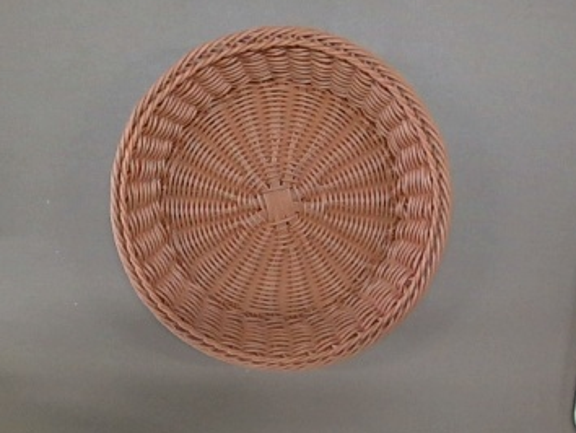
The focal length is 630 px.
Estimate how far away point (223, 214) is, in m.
0.582
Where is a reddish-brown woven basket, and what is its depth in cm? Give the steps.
Pixel: (280, 209)
Edges: (280, 28), (280, 367)
Size in pixels = 367 − 28 = 339 px
True size ≈ 28.7 cm
Distance from the camera = focal length × true size / size in pixels = 630 × 28.7 / 339 = 53.3 cm
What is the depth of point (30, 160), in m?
0.584
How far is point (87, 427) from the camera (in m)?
0.634
